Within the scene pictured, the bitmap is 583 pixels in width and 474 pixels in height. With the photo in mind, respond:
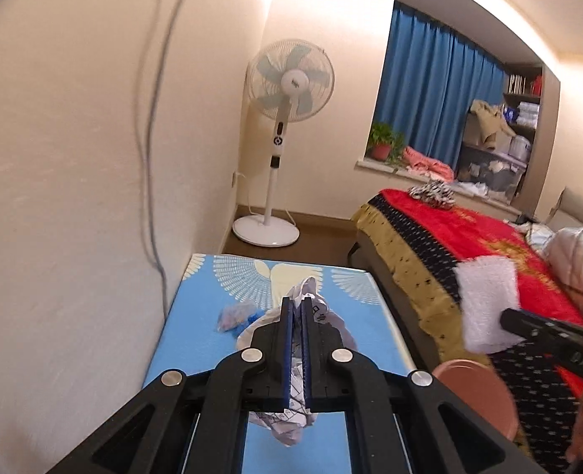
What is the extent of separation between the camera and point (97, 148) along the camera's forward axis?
0.584 feet

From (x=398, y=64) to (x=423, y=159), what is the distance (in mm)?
974

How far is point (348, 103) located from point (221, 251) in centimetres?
116.4

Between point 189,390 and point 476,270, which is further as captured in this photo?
point 476,270

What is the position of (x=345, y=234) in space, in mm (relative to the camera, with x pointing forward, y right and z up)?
(1728, 365, 16)

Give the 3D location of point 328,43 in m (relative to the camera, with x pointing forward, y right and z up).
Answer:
(1.250, 0.221, 1.195)

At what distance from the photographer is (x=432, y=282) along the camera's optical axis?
0.70 meters

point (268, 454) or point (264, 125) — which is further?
point (264, 125)

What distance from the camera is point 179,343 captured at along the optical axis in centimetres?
38.5

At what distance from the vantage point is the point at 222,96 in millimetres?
674

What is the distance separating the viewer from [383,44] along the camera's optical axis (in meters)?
1.25

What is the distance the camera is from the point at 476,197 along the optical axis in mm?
1770

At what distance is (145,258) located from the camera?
0.34 metres

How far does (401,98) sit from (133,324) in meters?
2.52

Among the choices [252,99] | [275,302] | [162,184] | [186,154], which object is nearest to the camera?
[162,184]

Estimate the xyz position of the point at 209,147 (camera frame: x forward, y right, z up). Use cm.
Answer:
(64.7, -22.5, 24.4)

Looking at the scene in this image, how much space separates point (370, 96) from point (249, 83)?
803 mm

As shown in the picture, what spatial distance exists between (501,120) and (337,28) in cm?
194.0

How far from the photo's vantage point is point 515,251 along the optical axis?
2.536 feet

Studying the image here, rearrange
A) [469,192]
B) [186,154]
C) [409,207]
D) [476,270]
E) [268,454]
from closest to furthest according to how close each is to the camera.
1. [476,270]
2. [268,454]
3. [186,154]
4. [409,207]
5. [469,192]

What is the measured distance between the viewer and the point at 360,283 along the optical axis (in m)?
0.62

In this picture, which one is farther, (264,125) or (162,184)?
(264,125)

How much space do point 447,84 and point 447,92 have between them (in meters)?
0.09
